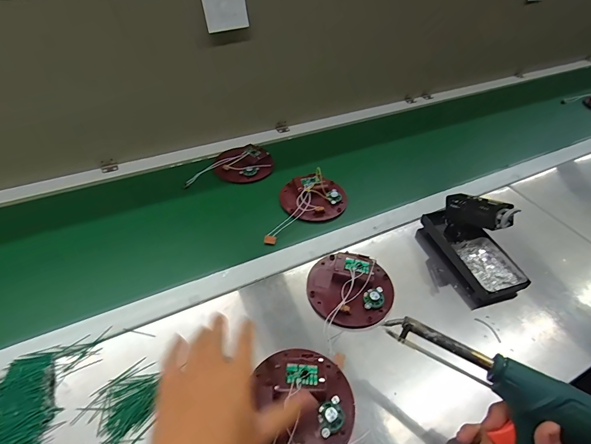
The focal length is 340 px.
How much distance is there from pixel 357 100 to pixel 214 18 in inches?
23.30

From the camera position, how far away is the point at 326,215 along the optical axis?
1.991 feet

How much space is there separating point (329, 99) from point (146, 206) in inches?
26.64

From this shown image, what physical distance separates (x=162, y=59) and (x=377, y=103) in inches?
29.71

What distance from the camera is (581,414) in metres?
0.267

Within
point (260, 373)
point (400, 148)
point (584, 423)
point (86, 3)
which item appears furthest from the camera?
point (400, 148)

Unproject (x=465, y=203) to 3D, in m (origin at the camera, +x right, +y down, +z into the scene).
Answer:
(0.248, -0.027, 0.498)

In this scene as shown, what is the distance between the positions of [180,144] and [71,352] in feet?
3.356

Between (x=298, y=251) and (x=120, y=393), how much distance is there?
0.965 ft

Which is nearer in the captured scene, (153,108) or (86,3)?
(86,3)

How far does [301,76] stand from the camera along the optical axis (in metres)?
1.072

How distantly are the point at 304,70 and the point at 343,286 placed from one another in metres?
0.807

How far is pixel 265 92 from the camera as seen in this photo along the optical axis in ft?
3.739

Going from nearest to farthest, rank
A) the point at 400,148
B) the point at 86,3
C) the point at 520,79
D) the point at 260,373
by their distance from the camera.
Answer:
the point at 260,373
the point at 86,3
the point at 520,79
the point at 400,148

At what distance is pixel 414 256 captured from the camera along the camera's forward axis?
587 mm

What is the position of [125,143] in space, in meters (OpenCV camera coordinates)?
(-0.642, -0.295, 1.286)

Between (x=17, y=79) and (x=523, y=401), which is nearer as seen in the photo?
(x=523, y=401)

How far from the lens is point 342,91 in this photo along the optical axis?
1.085m

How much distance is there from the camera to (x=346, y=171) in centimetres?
191.3

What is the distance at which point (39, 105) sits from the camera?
3.705ft

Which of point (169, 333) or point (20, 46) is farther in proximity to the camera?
point (20, 46)

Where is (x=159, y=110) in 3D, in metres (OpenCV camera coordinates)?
(-0.509, -0.417, 1.273)

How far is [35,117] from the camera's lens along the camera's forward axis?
3.711 ft
